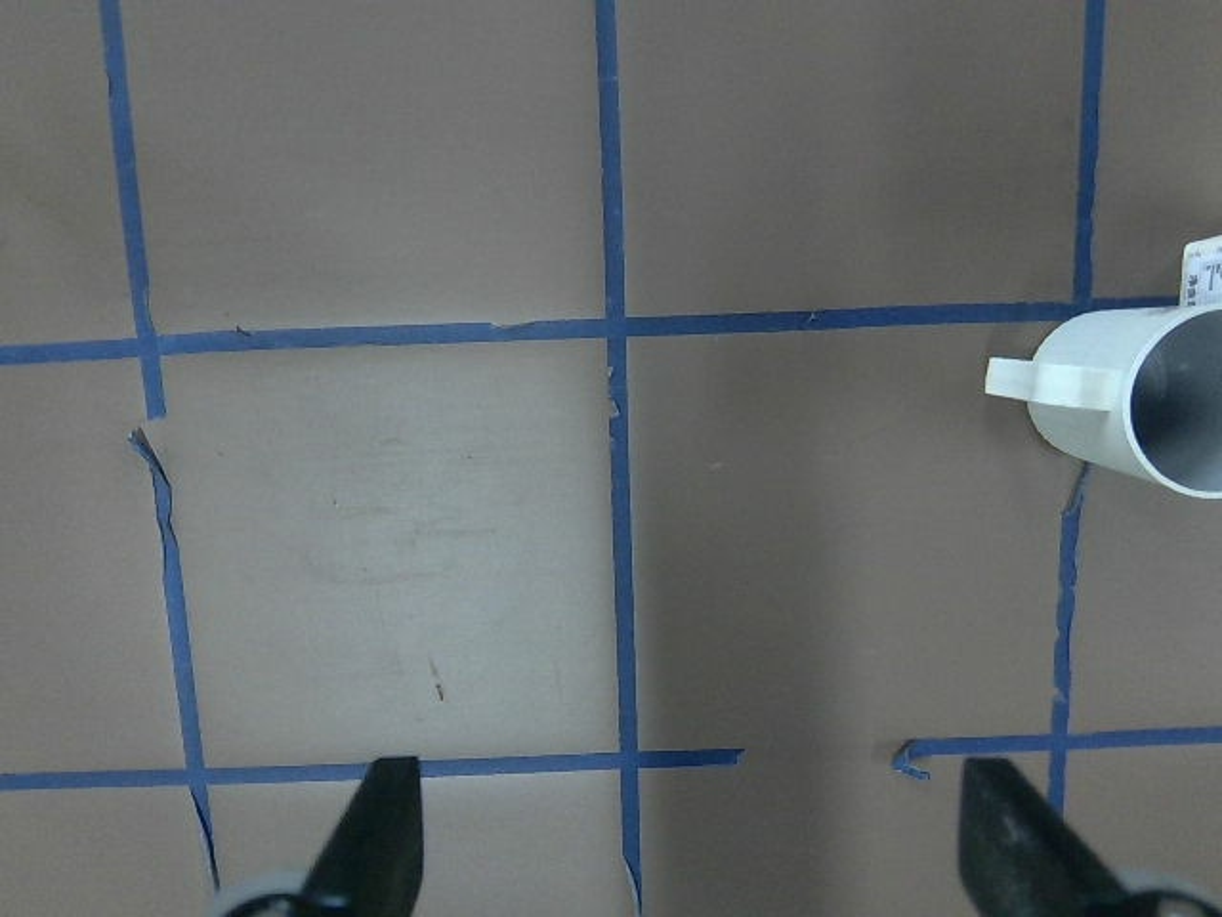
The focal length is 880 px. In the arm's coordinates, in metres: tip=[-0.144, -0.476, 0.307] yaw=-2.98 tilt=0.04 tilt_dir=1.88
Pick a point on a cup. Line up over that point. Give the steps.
Cup: pixel (1127, 392)
Where the gripper would land: (635, 482)
Offset right in the picture: about 0.201 m
Offset up in the picture: about 0.053 m
Picture right, in the arm's axes = (cos(yaw), sin(yaw)) = (cos(-2.98), sin(-2.98)) = (-0.987, -0.161)
Picture up, in the arm's axes = (-sin(yaw), cos(yaw)) = (0.161, -0.987)
Move = offset right * picture right + offset up * picture up = 0.201 * (-0.987, -0.161) + 0.053 * (0.161, -0.987) = (-0.190, -0.085) m
Target = tip + move = (-0.144, -0.476) + (-0.190, -0.085) = (-0.334, -0.561) m
Distance to move = sqrt((-0.190)^2 + (-0.085)^2) = 0.208 m
Lined up to begin with (within 0.02 m)? 0.208 >= 0.02, so no
